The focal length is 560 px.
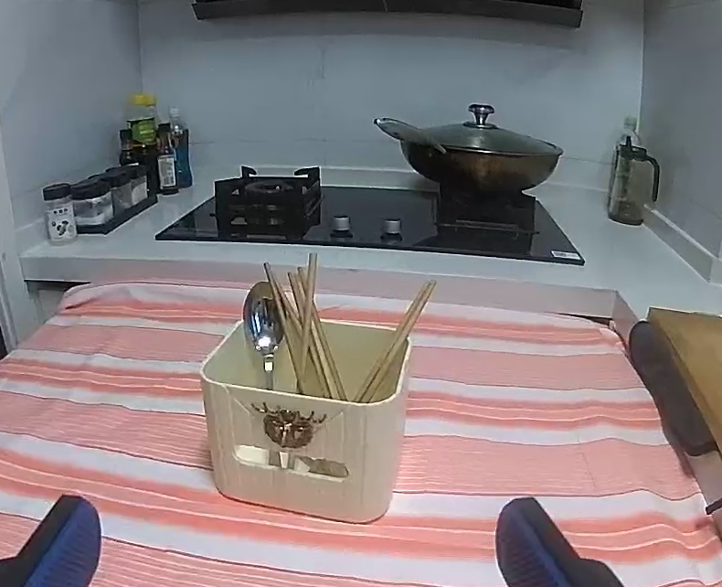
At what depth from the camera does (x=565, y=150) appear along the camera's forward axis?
4.210 ft

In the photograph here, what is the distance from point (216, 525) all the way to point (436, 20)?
1.18m

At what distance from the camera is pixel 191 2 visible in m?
1.23

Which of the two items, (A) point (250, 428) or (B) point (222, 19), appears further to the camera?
(B) point (222, 19)

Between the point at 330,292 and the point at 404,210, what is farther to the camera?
the point at 404,210

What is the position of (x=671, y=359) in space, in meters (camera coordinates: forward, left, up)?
(0.582, -0.365, -0.069)

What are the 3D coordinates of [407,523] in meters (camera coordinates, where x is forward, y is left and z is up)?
(0.445, -0.042, -0.192)

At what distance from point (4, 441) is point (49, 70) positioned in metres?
0.78

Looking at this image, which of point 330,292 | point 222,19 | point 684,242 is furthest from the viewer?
point 222,19

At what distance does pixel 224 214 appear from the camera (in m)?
1.06

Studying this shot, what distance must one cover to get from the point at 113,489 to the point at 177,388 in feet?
0.58

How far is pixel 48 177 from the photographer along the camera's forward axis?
3.173 ft

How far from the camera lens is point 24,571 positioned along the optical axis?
80 mm

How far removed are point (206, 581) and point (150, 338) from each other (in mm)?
424

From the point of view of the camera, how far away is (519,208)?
1024 mm

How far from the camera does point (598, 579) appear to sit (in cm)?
8.8

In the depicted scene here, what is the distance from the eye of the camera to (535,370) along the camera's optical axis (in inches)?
26.70

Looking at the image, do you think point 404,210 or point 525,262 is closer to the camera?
point 525,262

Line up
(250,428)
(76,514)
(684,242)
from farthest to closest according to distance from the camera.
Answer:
(684,242)
(250,428)
(76,514)

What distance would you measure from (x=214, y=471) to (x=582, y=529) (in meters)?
0.34

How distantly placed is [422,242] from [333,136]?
20.60 inches

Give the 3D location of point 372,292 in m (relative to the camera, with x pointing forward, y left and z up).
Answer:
(0.834, -0.017, 0.002)

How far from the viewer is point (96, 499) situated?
1.448 feet
